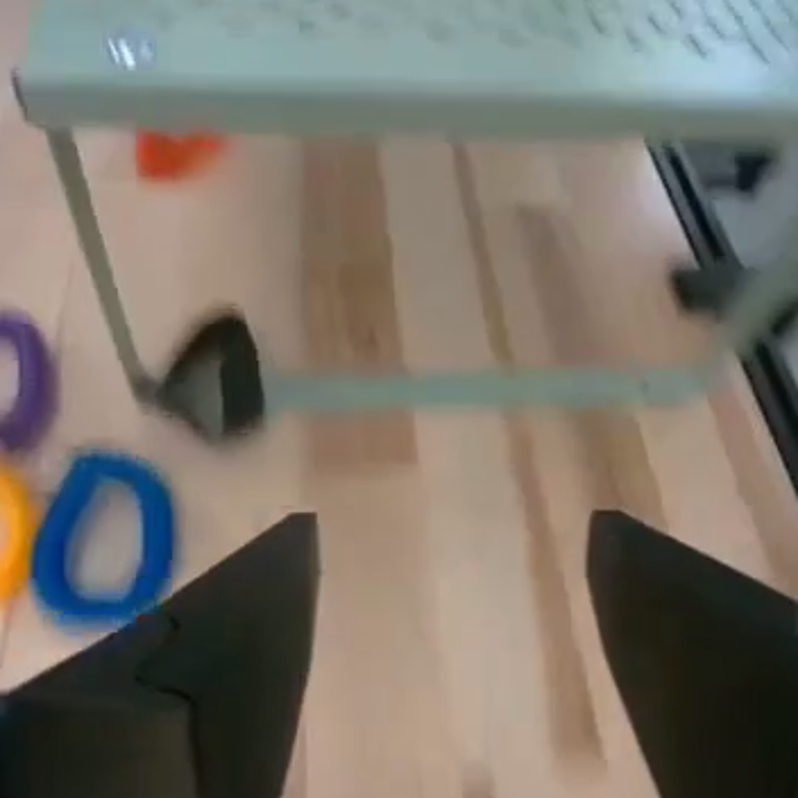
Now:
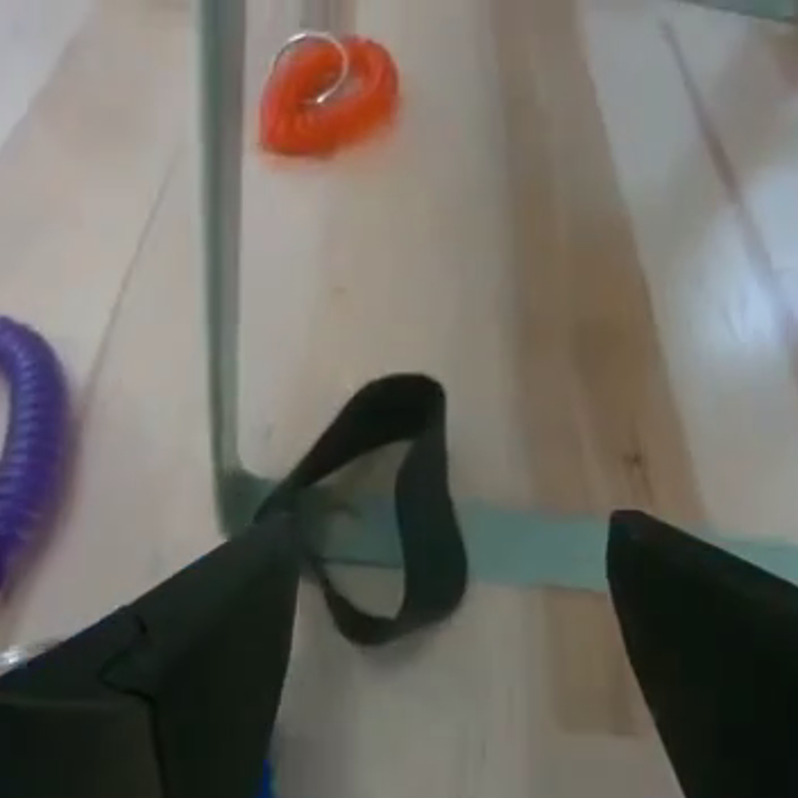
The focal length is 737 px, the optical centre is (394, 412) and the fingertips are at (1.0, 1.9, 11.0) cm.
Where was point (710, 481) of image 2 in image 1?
[412, 343]
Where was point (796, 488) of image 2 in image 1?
[463, 338]
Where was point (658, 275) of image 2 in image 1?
[397, 225]
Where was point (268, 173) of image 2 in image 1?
[145, 191]
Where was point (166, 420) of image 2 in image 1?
[101, 354]
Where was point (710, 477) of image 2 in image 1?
[412, 340]
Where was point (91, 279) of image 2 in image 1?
[48, 279]
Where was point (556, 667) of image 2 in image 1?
[316, 446]
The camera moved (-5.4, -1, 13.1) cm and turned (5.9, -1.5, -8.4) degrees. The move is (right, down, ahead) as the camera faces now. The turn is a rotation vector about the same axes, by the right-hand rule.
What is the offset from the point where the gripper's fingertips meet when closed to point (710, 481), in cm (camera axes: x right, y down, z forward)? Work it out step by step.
In image 1: (412, 343)
Lens distortion: small
With the camera's turn undone = (412, 343) rotated by (-5.9, 1.5, 8.4) degrees = (435, 424)
Disparity in x = 435 − 710 = -275 px
Pixels from centre = 435 − 394 = 41 px
Depth = (focal length × move right − pixels from centre × move ahead) / disparity = (737 × (-5.4) − 41 × 13.1) / (-275) = (-3979.8 − 537.1) / (-275) = -4516.9 / (-275) = 16.4 cm
Right of the camera = (x − centre x) × depth / focal length = (710 − 394) × 16.4 / 737 = 7.0 cm
Down from the camera = (y − centre y) × depth / focal length = (481 − 412) × 16.4 / 737 = 1.5 cm
Offset = (right, down, depth) − fingertips = (7.0, 1.5, 16.4) − (1.0, 1.9, 11.0) = (6.0, -0.4, 5.4) cm
Between the fingers? no
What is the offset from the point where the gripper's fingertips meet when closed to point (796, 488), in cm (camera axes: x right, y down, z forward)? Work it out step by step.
In image 1: (463, 338)
Lens distortion: small
With the camera's turn undone = (463, 338) rotated by (-5.9, 1.5, 8.4) degrees = (487, 426)
Disparity in x = 487 − 796 = -309 px
Pixels from centre = 487 − 394 = 93 px
Depth = (focal length × move right − pixels from centre × move ahead) / disparity = (737 × (-5.4) − 93 × 13.1) / (-309) = (-3979.8 − 1218.3) / (-309) = -5198.1 / (-309) = 16.8 cm
Right of the camera = (x − centre x) × depth / focal length = (796 − 394) × 16.8 / 737 = 9.2 cm
Down from the camera = (y − centre y) × depth / focal length = (488 − 412) × 16.8 / 737 = 1.7 cm
Offset = (right, down, depth) − fingertips = (9.2, 1.7, 16.8) − (1.0, 1.9, 11.0) = (8.2, -0.2, 5.8) cm
Between the fingers? no
